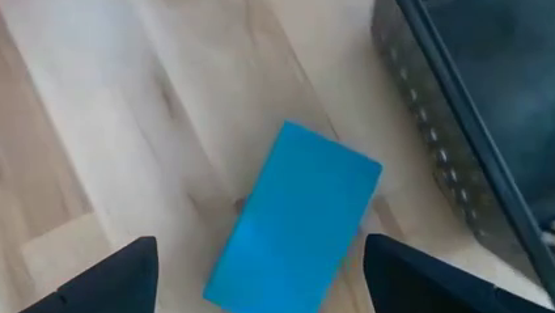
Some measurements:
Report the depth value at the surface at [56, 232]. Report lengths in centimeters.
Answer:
The distance from the camera to the surface at [56, 232] is 14.1 cm.
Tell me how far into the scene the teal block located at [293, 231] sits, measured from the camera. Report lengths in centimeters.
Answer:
The distance from the camera to the teal block located at [293, 231] is 13.4 cm.
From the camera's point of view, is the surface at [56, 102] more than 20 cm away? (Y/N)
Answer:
N
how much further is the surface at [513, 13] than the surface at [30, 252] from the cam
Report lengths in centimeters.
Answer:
The depth gap between the surface at [30, 252] and the farther surface at [513, 13] is 2.5 cm.
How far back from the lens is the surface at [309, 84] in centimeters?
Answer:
Along the camera's viewing axis, the surface at [309, 84] is 15.6 cm out.
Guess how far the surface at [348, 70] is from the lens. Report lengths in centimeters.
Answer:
The surface at [348, 70] has a depth from the camera of 15.8 cm.
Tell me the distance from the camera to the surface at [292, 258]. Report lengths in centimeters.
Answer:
In this image, the depth of the surface at [292, 258] is roughly 13.3 cm.
